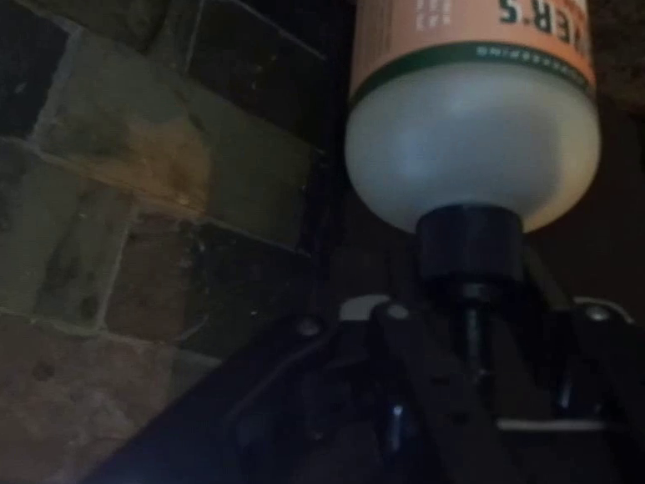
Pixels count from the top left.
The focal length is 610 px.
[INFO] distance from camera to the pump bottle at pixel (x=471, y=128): 13.8 centimetres
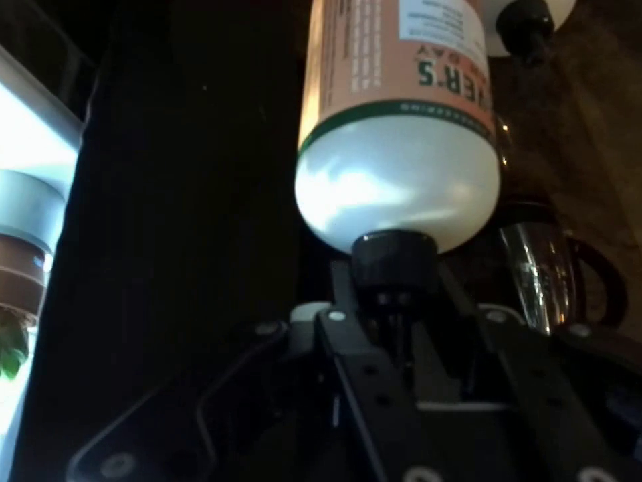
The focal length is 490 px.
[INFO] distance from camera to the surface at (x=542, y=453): 7.6 centimetres
